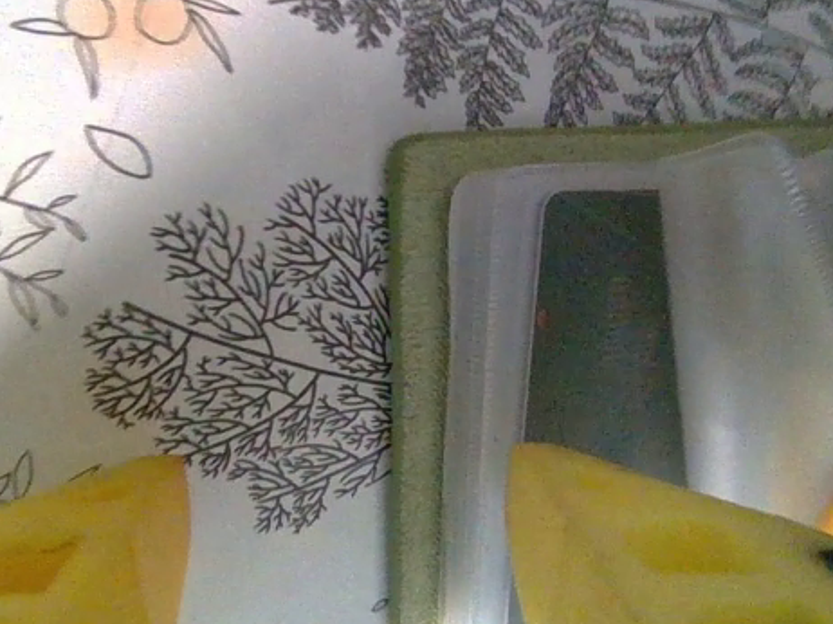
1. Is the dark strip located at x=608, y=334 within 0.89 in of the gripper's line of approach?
No
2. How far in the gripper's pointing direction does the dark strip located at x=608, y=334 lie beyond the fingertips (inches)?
About 0.8 in along the axis.
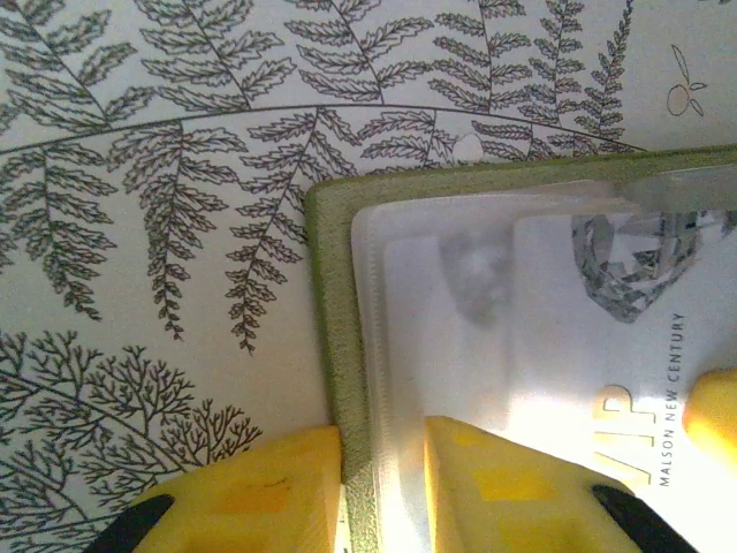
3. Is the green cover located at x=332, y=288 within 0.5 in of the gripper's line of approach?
No
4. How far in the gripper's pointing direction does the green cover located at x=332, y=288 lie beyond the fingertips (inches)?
About 0.3 in along the axis.
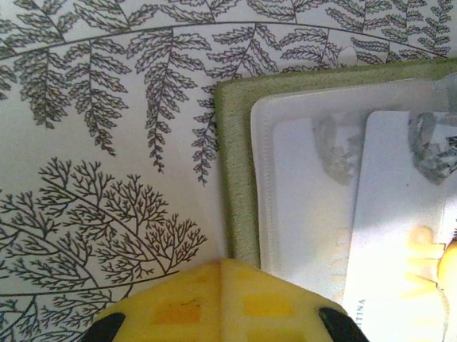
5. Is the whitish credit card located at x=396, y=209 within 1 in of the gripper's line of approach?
No
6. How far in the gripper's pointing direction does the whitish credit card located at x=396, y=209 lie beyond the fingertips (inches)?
About 0.5 in along the axis.
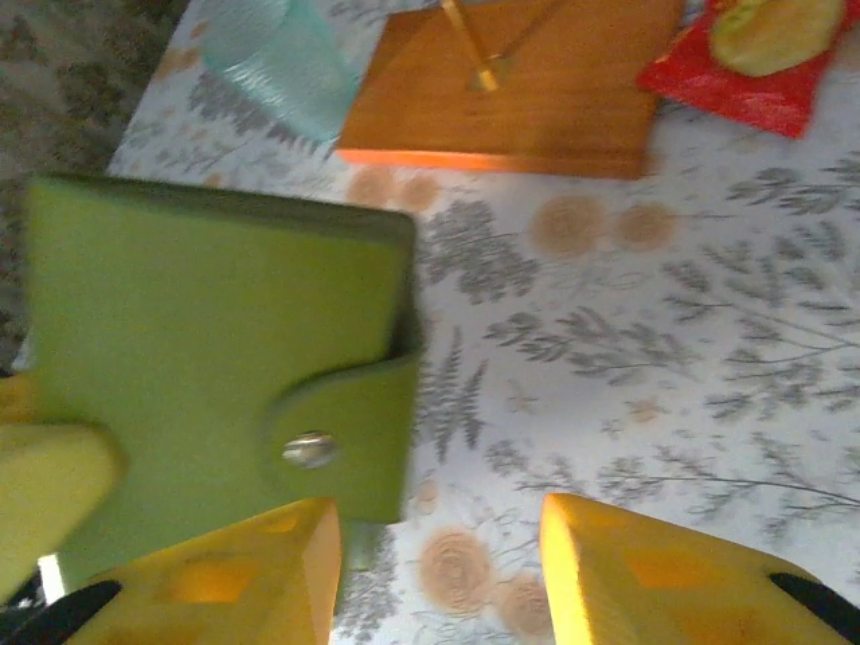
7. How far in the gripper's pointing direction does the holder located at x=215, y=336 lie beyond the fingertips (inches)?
About 1.2 in along the axis.
